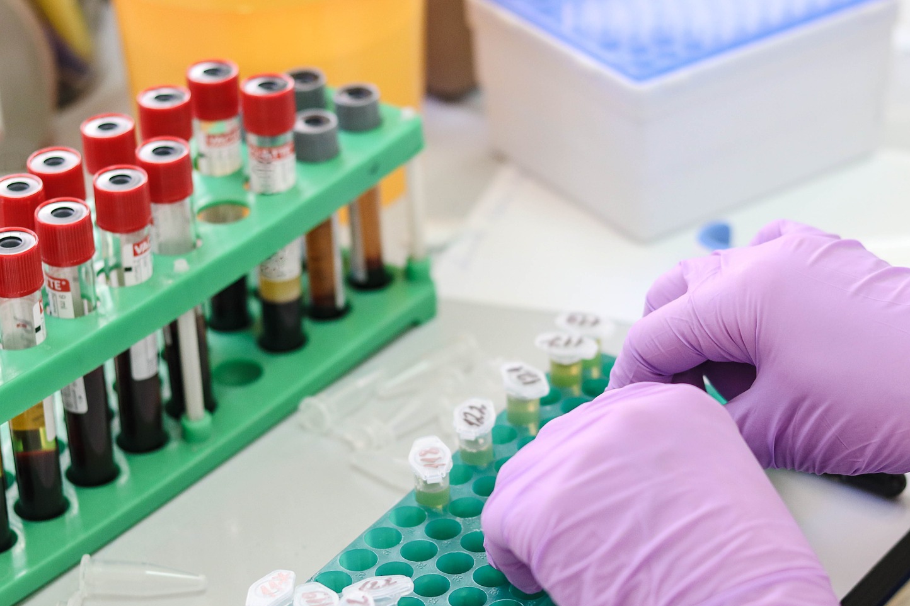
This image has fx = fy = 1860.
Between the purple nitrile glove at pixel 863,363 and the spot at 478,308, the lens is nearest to the purple nitrile glove at pixel 863,363.
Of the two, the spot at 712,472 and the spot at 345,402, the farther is the spot at 345,402.
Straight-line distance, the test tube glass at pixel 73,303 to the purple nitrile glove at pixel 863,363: 27.8 centimetres.
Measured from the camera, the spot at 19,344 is 64.2 centimetres away.
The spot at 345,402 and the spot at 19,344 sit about 15.3 centimetres from each other.
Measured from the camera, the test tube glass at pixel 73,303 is 65.5 centimetres away.
